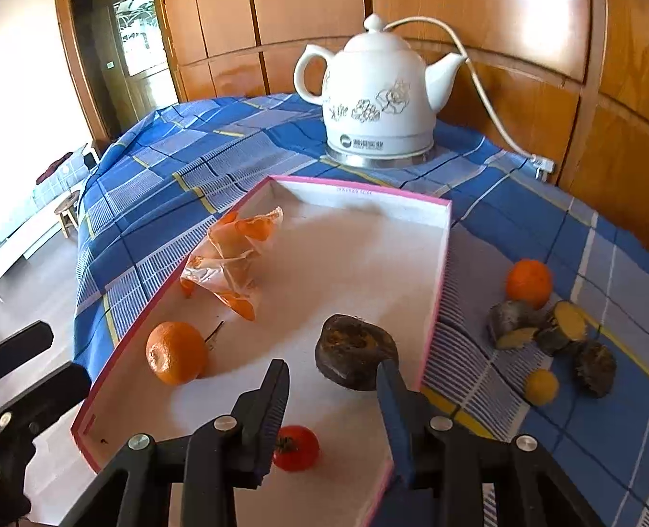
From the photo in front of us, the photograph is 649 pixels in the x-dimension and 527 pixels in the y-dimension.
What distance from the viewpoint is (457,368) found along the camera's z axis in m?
0.157

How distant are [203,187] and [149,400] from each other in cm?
26.5

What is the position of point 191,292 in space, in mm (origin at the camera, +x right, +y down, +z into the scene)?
(-104, 21, 215)

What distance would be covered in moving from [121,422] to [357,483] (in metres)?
0.166

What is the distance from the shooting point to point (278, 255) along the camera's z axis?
250 millimetres

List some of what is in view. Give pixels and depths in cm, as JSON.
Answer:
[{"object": "dark fruit", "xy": [355, 358], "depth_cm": 14.0}]

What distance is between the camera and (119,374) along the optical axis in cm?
16.1

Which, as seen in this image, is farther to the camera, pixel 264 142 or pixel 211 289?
pixel 264 142

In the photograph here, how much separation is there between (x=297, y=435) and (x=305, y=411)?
1.20 inches

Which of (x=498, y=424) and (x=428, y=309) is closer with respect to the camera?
(x=498, y=424)

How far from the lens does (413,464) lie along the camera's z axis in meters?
0.061

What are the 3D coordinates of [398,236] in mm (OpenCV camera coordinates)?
(64, -24, 249)

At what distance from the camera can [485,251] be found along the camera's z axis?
23.1cm

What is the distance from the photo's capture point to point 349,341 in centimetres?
14.9

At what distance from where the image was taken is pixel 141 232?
0.286 m

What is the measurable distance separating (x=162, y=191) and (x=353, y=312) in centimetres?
32.4

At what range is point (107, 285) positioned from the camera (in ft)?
0.834

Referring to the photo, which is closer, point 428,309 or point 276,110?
point 428,309
